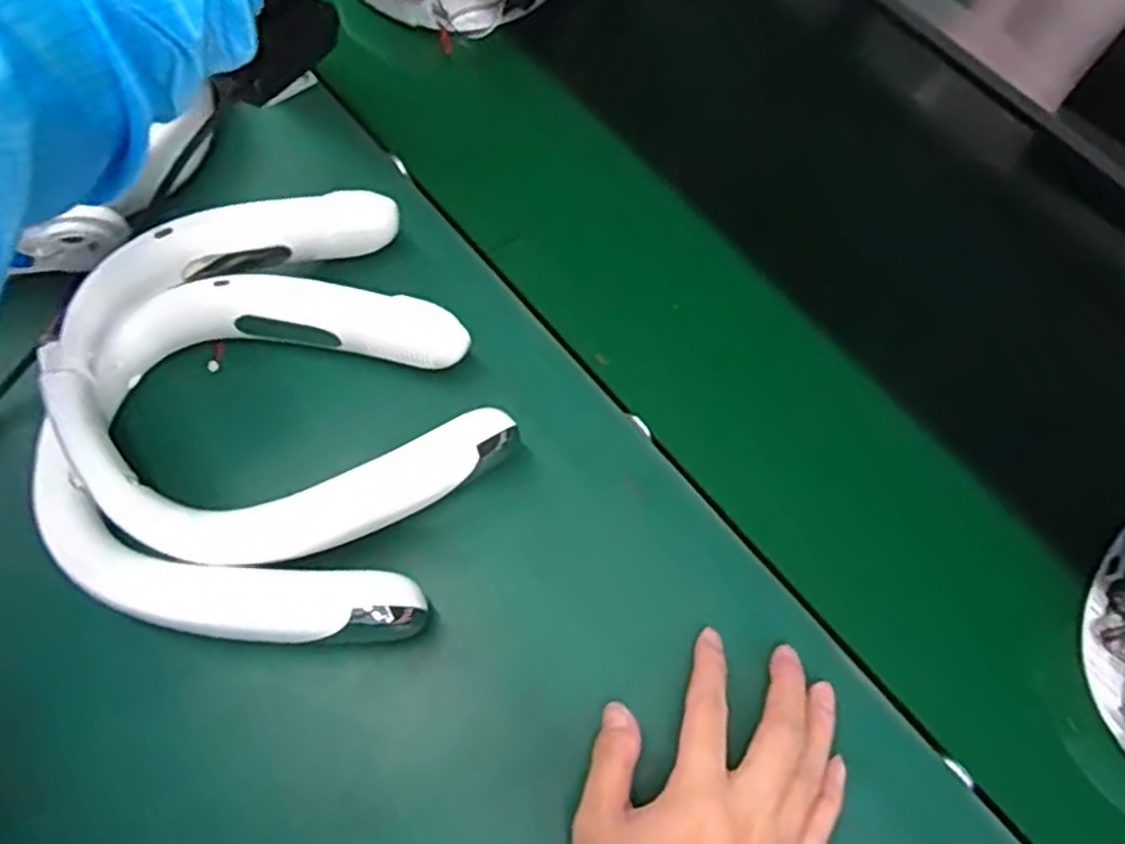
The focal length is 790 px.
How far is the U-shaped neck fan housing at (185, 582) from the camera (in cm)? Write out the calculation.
Edges: (32, 450), (427, 624)
Actual size ≈ 22.4 cm
Size in the image = sqrt((427 - 32)^2 + (624 - 450)^2) = 432 px
Depth = focal length * actual size / size in the image = 790 * 22.4 / 432 = 41.0 cm
